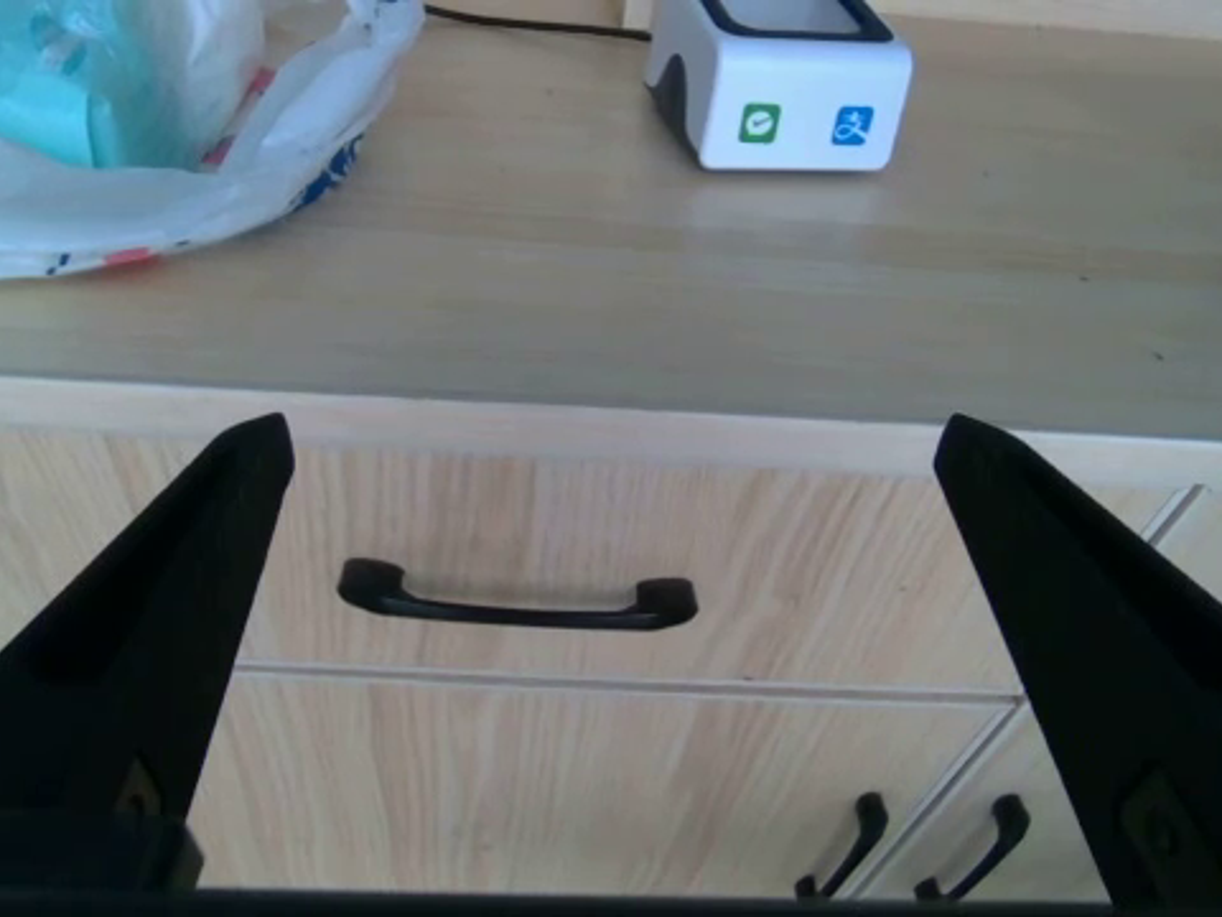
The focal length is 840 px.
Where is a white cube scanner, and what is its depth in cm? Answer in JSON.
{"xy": [777, 75], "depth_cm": 35.8}
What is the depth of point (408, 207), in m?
0.337
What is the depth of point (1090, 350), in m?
0.295
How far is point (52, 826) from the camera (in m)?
0.063
